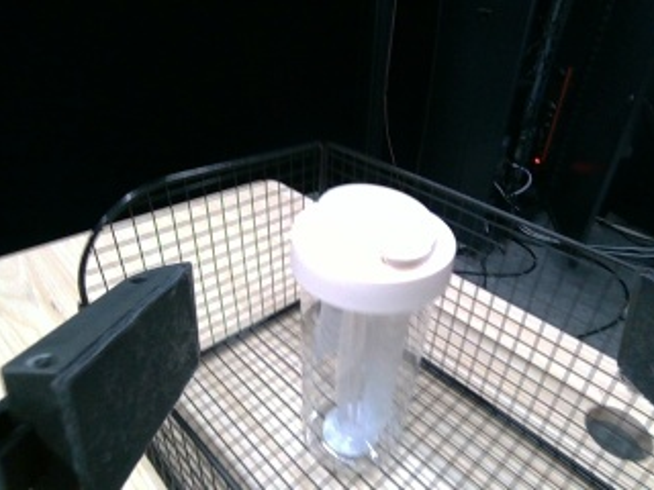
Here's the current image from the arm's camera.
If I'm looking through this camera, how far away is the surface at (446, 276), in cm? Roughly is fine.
21 centimetres
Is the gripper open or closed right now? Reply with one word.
Open
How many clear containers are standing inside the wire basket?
Just one
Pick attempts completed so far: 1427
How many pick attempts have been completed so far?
So far, 1427 pick attempts have been completed.
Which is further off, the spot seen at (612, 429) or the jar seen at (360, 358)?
the spot seen at (612, 429)
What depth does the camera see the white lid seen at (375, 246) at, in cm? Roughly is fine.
20 centimetres
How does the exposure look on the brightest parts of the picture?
Overexposed and washed out
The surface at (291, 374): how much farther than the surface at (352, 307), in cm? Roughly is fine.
17 centimetres
